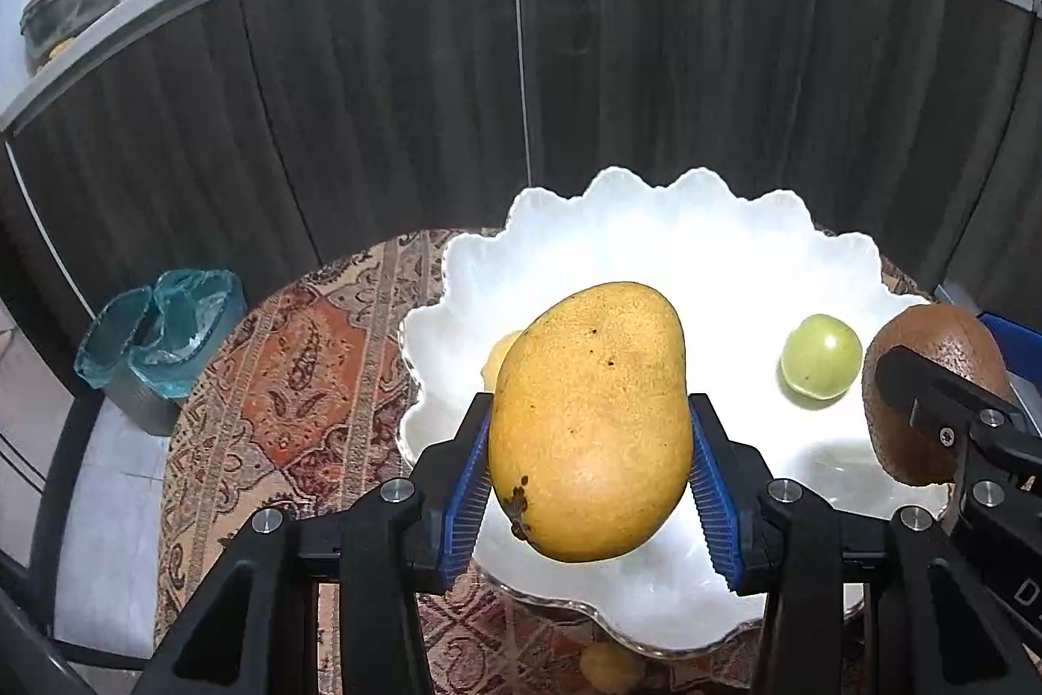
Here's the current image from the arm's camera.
1. Do you know how wide the yellow mango is? Round it.
About 4 cm, judging by the image.
2. Measure the patterned cloth at [312, 347] to the yellow mango at [592, 422], straight line. Round it.
I'd say 27 cm.
3. Which is further into the scene, the small green fruit or the yellow mango?
The small green fruit, it's more distant.
4. Distance of the patterned cloth from the lens? Round it.
That's 28 cm.
